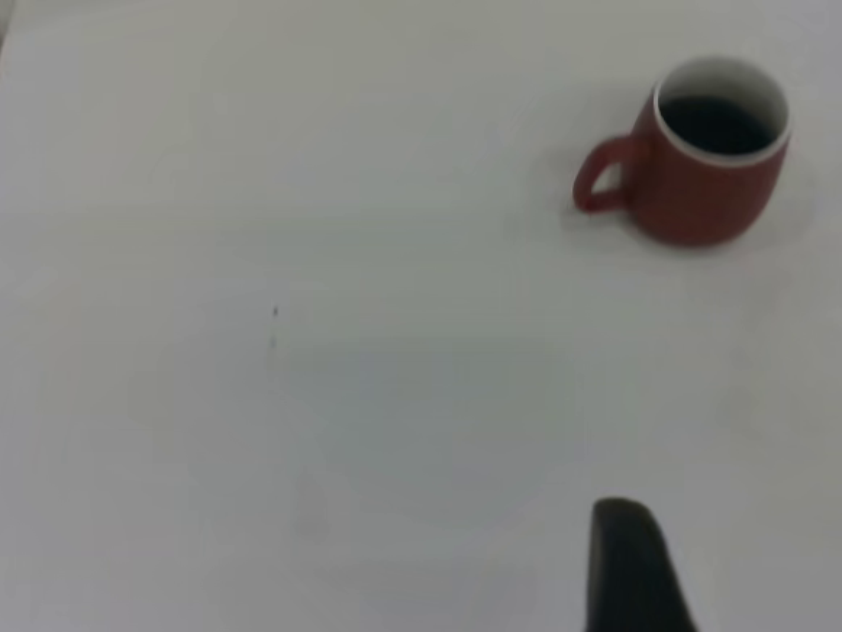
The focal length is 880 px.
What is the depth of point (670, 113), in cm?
53.6
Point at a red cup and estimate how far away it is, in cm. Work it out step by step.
Location: (689, 196)
Opposite edges: (636, 125), (776, 180)
Apparent span = sqrt((776 - 636)^2 + (180 - 125)^2) = 150 px
Actual span ≈ 8.6 cm
Depth = focal length * actual span / apparent span = 880 * 8.6 / 150 = 50.5 cm
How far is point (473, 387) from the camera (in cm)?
52.9
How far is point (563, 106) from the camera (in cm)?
62.2
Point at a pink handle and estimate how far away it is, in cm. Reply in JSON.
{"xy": [620, 151], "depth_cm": 51.3}
